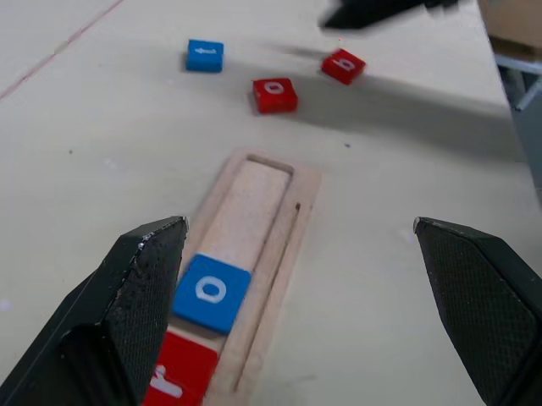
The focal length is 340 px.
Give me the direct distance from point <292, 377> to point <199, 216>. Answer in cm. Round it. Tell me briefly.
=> The Euclidean distance from point <292, 377> to point <199, 216> measures 9cm.
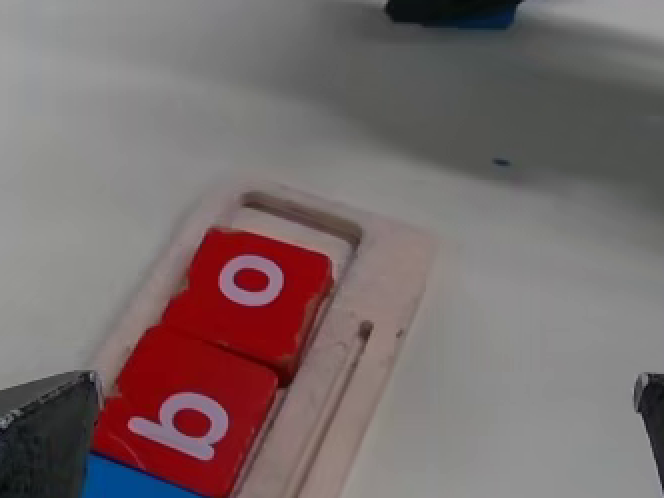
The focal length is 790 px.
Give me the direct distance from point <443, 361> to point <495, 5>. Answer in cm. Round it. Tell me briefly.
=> The Euclidean distance from point <443, 361> to point <495, 5> measures 12cm.
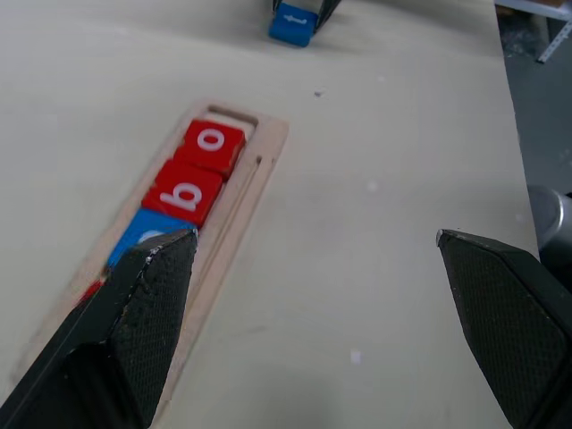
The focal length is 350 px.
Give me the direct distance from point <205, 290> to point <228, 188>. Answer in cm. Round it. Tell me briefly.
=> The Euclidean distance from point <205, 290> to point <228, 188> measures 5cm.
